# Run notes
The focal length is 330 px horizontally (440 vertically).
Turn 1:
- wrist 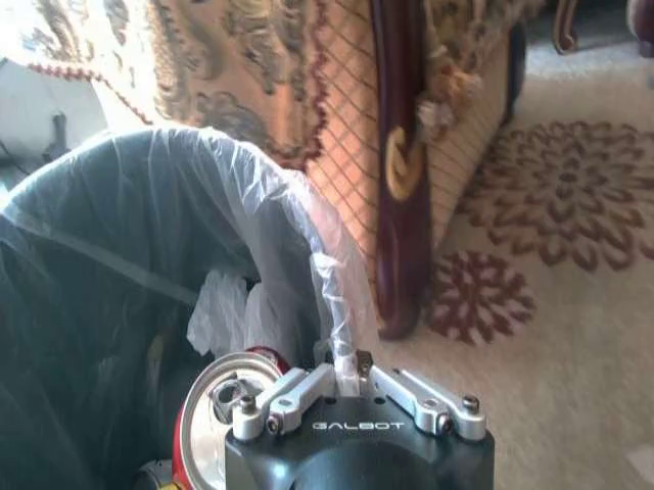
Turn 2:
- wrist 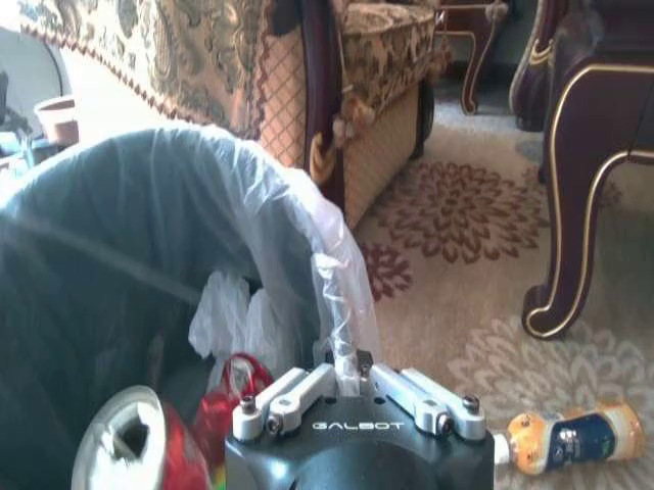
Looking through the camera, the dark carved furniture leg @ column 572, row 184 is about 0.56 metres away.
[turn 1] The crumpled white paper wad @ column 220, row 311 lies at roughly 0.27 metres from the camera.
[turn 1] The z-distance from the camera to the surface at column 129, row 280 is 0.25 metres.
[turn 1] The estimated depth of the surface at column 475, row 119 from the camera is 0.76 metres.
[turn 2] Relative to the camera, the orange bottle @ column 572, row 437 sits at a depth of 0.48 metres.
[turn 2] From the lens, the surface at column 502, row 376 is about 0.62 metres away.
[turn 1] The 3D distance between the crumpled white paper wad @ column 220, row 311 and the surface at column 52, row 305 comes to 0.11 metres.
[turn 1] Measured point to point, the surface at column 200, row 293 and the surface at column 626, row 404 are 0.56 metres apart.
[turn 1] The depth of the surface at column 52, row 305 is 0.22 metres.
